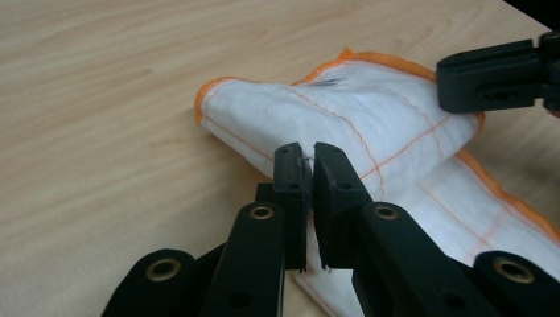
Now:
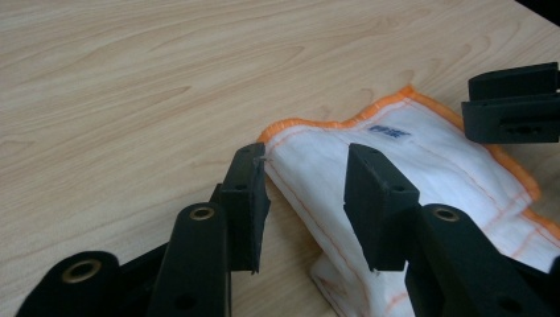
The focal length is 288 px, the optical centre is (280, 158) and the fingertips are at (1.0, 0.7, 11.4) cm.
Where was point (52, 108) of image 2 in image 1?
[6, 92]
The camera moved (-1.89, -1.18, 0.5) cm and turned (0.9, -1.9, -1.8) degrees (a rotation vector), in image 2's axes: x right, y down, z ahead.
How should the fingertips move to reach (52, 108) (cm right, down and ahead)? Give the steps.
Same point in image 1: (6, 92)
Lens distortion: small
With the camera's turn undone = (6, 92) rotated by (-0.9, 1.9, 1.8) degrees = (27, 91)
Parallax in x = 27 - 52 = -25 px
Pixels from centre = 27 - 280 = -253 px
Depth = (focal length * move right - pixels from centre * move ahead) / parallax = (288 * (-1.89) - (-253) * 0.5) / (-25) = (-544.32 - (-126.5)) / (-25) = -417.82 / (-25) = 16.7 cm
Right of the camera ≈ -13.4 cm
Down from the camera ≈ -2.9 cm
Offset = (right, down, depth) - fingertips = (-13.4, -2.9, 16.7) - (1.0, 0.7, 11.4) = (-14.4, -3.6, 5.3) cm
Between the fingers? no
